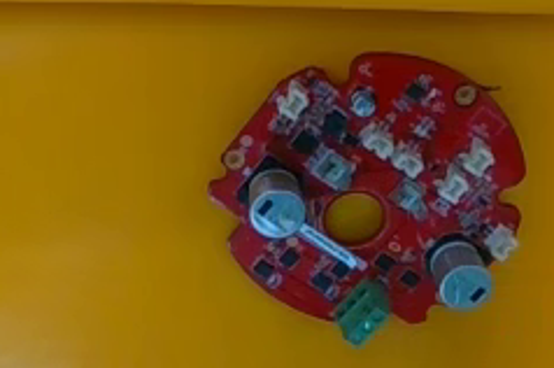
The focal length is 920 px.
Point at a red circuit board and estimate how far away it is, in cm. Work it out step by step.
Position in the image: (310, 126)
Endpoints: (213, 182), (506, 190)
Size in pixels = √((506 − 213)² + (190 − 182)²) = 293 px
Physical size ≈ 8.8 cm
Distance = focal length × physical size ÷ size in pixels = 920 × 8.8 ÷ 293 = 27.6 cm
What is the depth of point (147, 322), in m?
0.295
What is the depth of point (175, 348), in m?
0.299
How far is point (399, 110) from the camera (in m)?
0.265
